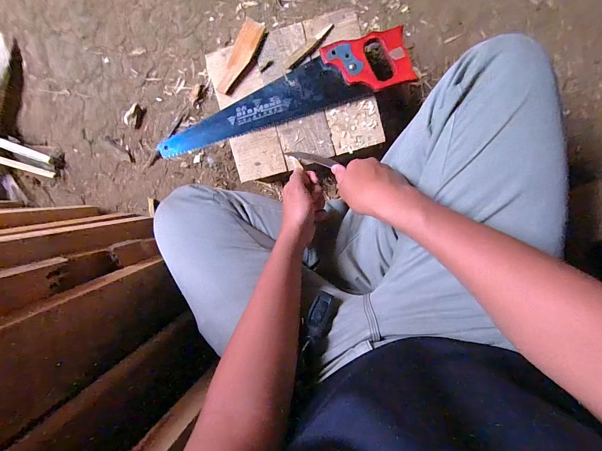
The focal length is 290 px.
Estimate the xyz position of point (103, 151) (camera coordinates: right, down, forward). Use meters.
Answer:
(-0.438, -0.163, 0.635)

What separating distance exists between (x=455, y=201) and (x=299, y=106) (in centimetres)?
30.1

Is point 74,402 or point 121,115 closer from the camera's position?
point 74,402

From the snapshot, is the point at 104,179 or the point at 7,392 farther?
the point at 104,179

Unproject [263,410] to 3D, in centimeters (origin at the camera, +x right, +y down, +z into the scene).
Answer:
(-3.7, 18.4, 28.6)

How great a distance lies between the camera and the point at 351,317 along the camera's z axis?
0.387m

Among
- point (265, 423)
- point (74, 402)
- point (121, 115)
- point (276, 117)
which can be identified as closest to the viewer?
point (265, 423)

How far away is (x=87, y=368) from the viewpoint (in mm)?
379

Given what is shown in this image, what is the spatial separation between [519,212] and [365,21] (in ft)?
1.592

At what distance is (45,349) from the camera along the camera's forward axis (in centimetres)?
33.4

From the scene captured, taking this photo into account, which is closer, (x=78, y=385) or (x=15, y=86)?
(x=78, y=385)

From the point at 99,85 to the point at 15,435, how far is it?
2.042ft

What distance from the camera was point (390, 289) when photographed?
377 millimetres

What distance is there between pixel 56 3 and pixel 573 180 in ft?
3.730

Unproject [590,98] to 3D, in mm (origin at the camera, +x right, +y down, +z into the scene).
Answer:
(573, -252, 568)

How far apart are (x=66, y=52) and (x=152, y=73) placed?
19.2cm

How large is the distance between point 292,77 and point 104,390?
54.6cm

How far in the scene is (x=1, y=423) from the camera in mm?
288

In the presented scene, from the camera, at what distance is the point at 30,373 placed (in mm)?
317

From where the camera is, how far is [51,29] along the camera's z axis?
0.604 metres

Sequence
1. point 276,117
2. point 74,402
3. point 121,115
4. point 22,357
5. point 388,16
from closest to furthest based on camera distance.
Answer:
point 22,357
point 74,402
point 276,117
point 388,16
point 121,115

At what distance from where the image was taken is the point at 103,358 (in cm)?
40.1

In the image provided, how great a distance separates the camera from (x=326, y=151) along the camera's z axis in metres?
0.511
